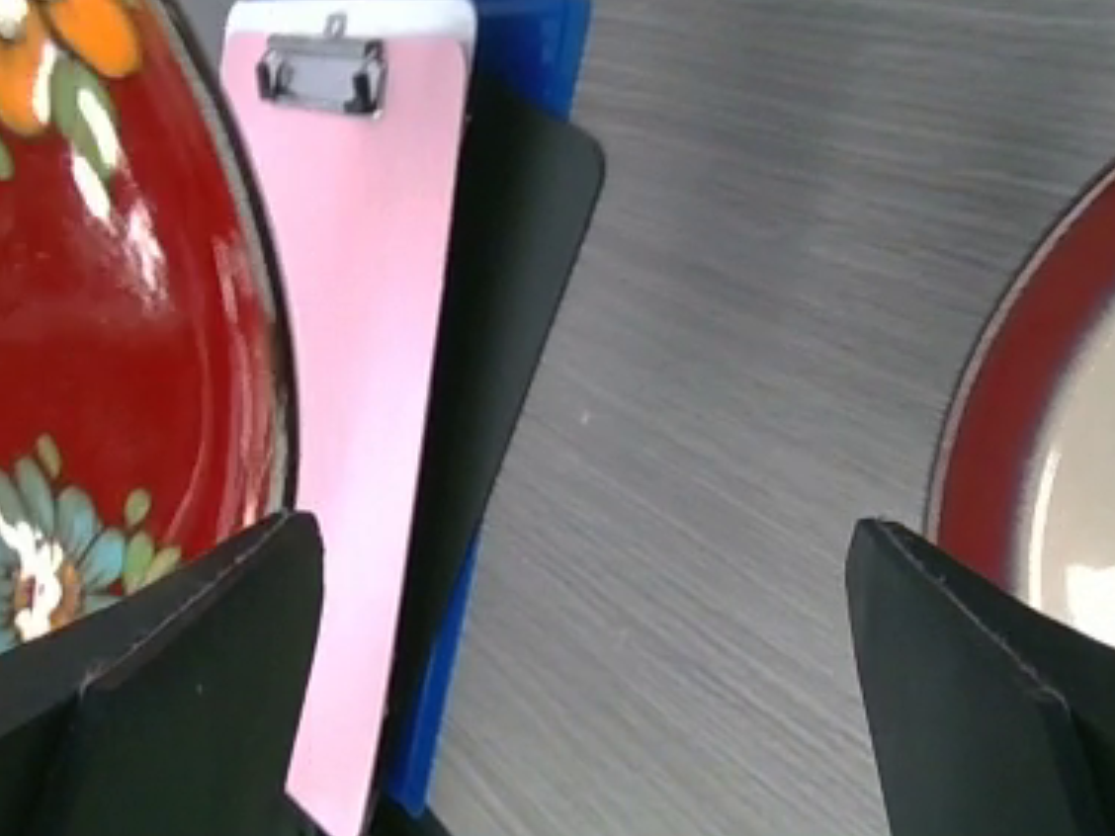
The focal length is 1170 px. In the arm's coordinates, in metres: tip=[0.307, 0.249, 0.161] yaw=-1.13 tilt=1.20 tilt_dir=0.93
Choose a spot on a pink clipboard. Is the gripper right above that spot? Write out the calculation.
Pink clipboard: pixel (345, 318)
Where the gripper would land: (1098, 535)
Gap right in the picture ≈ -0.294 m
Gap up in the picture ≈ 0.080 m
Picture right, in the arm's axes = (cos(yaw), sin(yaw)) = (cos(-1.13), sin(-1.13)) = (0.427, -0.904)
Picture up, in the arm's axes = (-sin(yaw), cos(yaw)) = (0.904, 0.427)
Move = gap right * picture right + gap up * picture up = -0.294 * (0.427, -0.904) + 0.080 * (0.904, 0.427) = (-0.053, 0.300) m
Target = tip + move = (0.307, 0.249) + (-0.053, 0.300) = (0.254, 0.549) m
Distance to move = sqrt((-0.053)^2 + 0.300^2) = 0.305 m
Lined up (within 0.02 m)? 0.305 >= 0.02, so no
